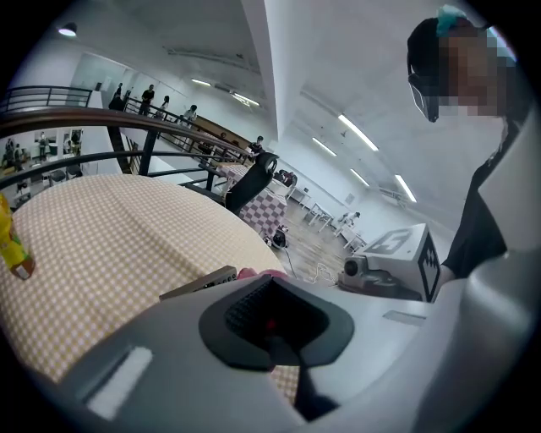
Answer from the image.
### Taking 20 feet as the threshold, is the spot at (348,116) beyond it from the camera?
No.

### What depth would a depth sensor at the camera report for the spot at (318,198)?
22.0 feet.

### Of the two, the spot at (286,152) and the spot at (165,261), which one is farther back?
The spot at (286,152).

### Estimate how far the spot at (377,131) lies from the spot at (318,198) in the physical scene.
14.0 feet.

### Tell me how far into the scene the spot at (383,167) sits, measured from the camera.
14.1 feet.

